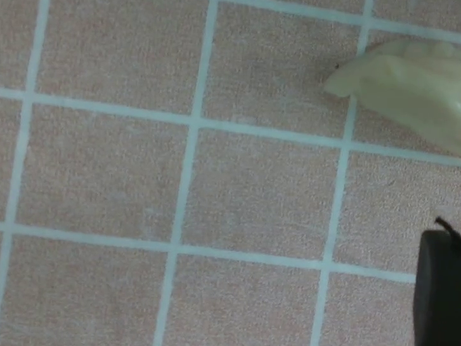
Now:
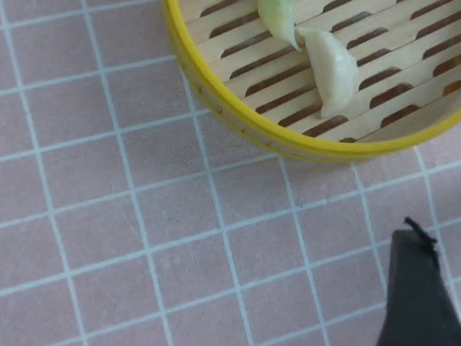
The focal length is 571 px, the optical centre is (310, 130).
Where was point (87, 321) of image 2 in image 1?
[219, 104]
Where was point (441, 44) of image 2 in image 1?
out of view
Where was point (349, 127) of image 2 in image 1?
out of view
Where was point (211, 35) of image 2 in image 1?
out of view
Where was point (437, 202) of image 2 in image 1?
out of view
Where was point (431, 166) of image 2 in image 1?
out of view
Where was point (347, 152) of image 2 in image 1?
out of view
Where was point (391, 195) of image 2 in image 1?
out of view
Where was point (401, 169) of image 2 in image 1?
out of view
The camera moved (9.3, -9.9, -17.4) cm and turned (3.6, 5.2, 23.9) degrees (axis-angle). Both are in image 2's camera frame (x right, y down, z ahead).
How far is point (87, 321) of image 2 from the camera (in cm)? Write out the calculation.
Match in image 1: (219, 104)
Lens distortion: small
With the camera's turn undone = (219, 104) rotated by (-3.6, -5.2, -23.9) degrees = (171, 189)
Parallax in y = 189 - 321 = -132 px
Pixels from centre = 189 - 130 = 59 px
Depth = (focal length · move down - pixels from centre · move ahead) / parallax = (571 · (-9.9) - 59 · (-17.4)) / (-132) = (-5652.9 - (-1026.6)) / (-132) = -4626.3 / (-132) = 35.0 cm
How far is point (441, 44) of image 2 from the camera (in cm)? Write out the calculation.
Match in image 1: out of view, so can't triangulate
Depth by eye ≈ 37.2 cm
